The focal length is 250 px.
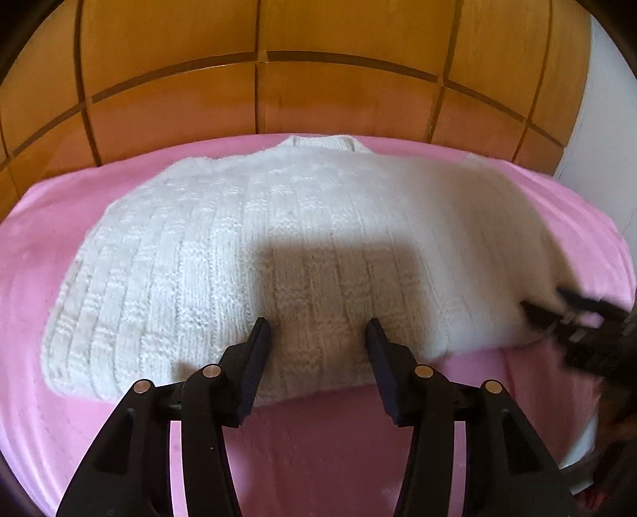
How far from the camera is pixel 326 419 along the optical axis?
0.114 m

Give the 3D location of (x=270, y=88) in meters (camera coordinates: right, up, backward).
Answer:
(-0.088, 0.312, -0.356)

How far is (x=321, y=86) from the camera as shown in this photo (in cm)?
37.2

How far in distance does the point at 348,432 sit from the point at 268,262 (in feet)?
0.360

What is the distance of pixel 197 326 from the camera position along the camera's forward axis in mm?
119

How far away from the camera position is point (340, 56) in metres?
0.330

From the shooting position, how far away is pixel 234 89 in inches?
13.43

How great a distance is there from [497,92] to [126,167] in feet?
2.788

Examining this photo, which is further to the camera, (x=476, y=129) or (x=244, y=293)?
(x=476, y=129)

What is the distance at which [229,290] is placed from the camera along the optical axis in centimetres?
13.2

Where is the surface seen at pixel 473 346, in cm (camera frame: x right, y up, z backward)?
(9.9, -5.6, -12.7)

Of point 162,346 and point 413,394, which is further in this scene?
point 162,346

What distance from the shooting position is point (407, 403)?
0.064 m

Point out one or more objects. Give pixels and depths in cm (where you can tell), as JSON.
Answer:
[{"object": "white wall", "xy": [601, 119]}, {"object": "pink cover", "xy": [303, 457], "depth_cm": 9.8}, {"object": "wooden panelled wall", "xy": [339, 92], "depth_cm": 38.6}]

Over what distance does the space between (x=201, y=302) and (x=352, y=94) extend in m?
0.457

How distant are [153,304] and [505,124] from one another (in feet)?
2.720

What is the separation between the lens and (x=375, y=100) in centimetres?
40.8

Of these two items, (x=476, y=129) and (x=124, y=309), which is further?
(x=476, y=129)
